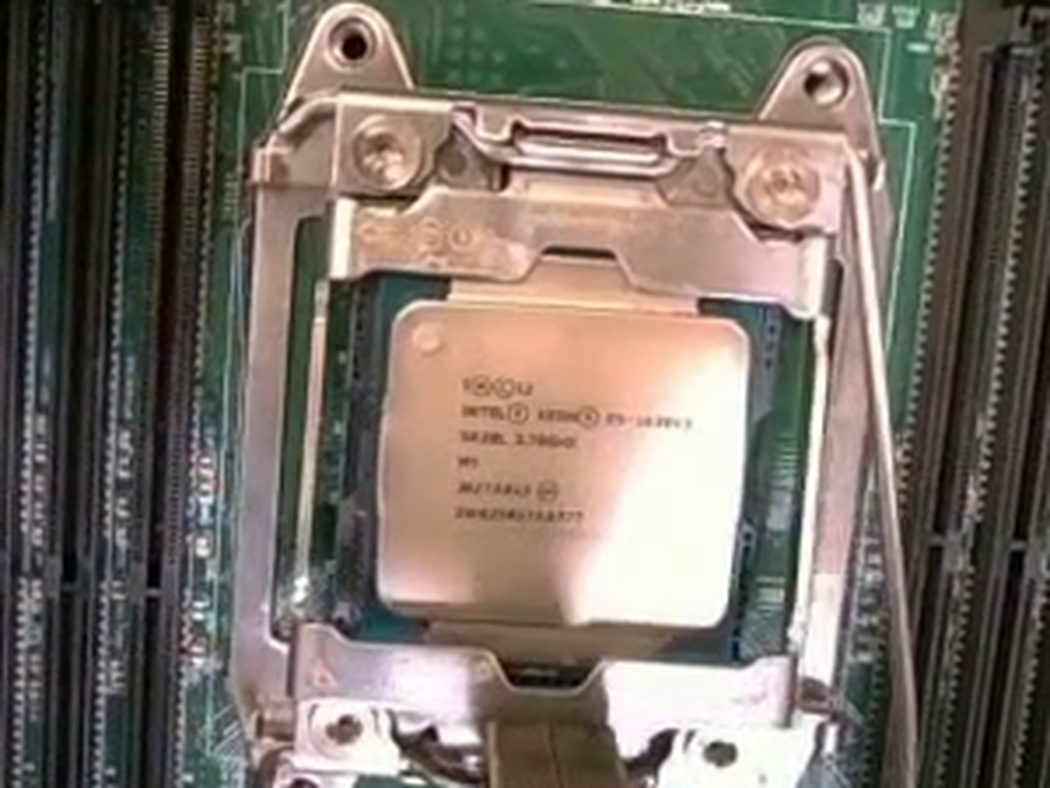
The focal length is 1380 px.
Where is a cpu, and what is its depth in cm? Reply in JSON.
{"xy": [558, 474], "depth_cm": 16.1}
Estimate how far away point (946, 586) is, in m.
0.169
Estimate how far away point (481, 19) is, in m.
0.161
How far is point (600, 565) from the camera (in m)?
0.163
